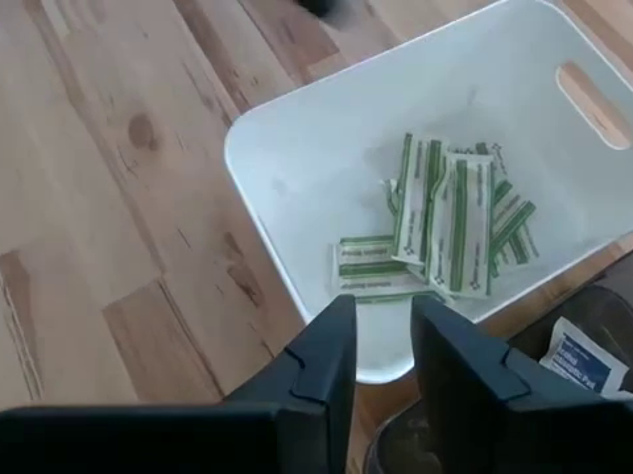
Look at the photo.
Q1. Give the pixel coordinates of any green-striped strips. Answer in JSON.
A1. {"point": [439, 217]}

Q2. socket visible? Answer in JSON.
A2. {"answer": false}

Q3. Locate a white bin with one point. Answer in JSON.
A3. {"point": [315, 171]}

